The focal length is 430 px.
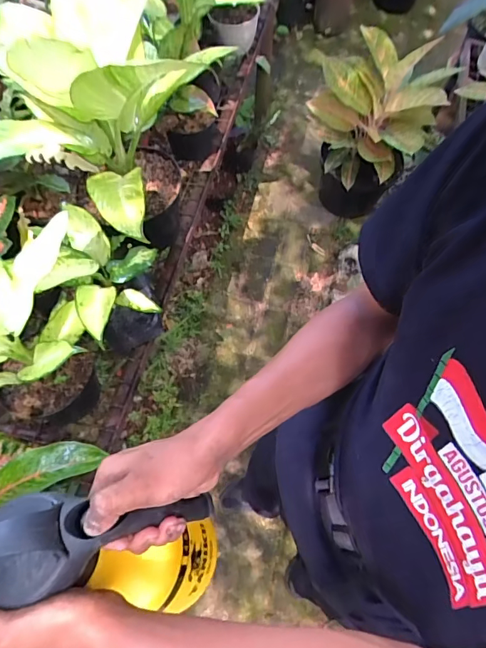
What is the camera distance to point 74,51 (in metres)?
0.601

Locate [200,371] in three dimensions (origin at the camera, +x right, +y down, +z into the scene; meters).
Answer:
(-0.149, 0.167, 1.529)

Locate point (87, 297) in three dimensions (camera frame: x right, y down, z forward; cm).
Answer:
(-25.2, -4.2, 70.3)

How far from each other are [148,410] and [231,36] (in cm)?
125.6

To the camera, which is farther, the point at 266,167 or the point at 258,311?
the point at 266,167

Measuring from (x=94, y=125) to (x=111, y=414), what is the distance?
55.2 cm

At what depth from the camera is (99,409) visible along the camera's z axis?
2.779 ft

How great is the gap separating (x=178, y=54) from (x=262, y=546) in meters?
1.358

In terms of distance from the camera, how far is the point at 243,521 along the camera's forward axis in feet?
4.293

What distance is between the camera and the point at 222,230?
181.6 centimetres

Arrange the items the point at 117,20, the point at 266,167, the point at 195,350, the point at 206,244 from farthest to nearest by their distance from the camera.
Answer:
the point at 266,167 > the point at 206,244 > the point at 195,350 > the point at 117,20

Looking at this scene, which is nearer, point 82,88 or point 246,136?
point 82,88

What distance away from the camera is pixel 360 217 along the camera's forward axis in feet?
6.373

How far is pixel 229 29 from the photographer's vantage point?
136.7cm

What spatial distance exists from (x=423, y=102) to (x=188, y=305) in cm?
108.2

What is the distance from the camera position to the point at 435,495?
0.971 feet

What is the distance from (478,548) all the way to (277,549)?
1142 mm

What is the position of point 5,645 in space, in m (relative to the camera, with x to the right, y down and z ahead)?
(-0.150, 0.202, 0.273)

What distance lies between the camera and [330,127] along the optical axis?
5.345ft

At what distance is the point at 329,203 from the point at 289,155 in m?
0.360

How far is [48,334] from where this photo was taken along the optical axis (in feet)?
2.340

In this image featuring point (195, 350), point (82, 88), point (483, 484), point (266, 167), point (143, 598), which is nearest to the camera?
point (483, 484)

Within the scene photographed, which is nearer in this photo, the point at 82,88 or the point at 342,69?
the point at 82,88
